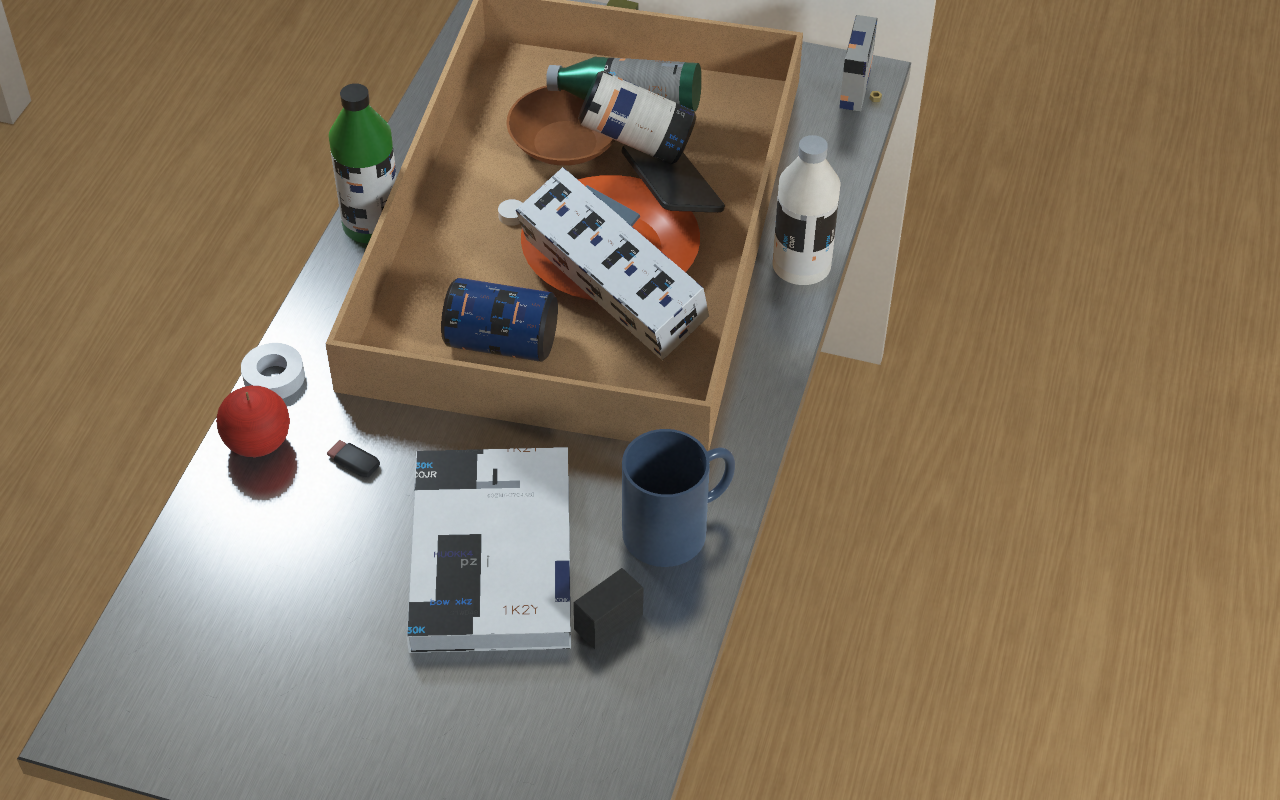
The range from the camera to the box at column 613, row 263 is 2.03 meters.
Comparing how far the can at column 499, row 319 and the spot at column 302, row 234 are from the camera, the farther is the spot at column 302, row 234.
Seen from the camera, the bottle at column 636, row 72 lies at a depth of 2.23 meters.
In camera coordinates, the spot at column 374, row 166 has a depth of 2.10 meters.
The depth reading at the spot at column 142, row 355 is 2.92 meters.
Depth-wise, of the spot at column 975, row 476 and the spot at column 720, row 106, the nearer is the spot at column 720, row 106.
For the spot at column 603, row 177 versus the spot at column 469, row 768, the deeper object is the spot at column 603, row 177.
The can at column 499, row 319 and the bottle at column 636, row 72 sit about 0.39 meters from each other.
